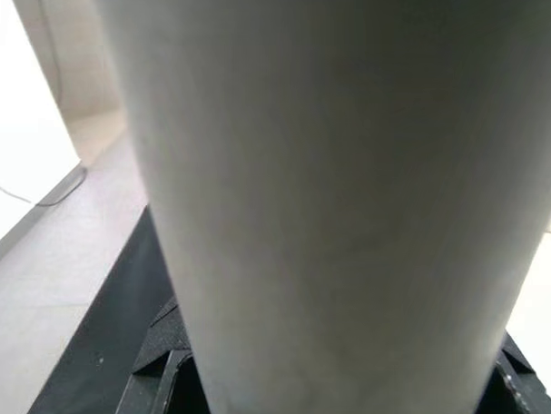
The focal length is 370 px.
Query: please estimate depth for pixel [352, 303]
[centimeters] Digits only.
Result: 5.0
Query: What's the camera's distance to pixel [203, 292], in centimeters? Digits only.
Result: 5.6
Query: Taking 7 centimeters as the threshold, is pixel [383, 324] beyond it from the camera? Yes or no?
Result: No
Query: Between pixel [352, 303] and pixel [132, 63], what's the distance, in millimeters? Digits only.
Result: 41
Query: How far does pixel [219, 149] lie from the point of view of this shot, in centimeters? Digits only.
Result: 4.4
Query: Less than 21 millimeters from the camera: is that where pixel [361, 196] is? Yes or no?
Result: No
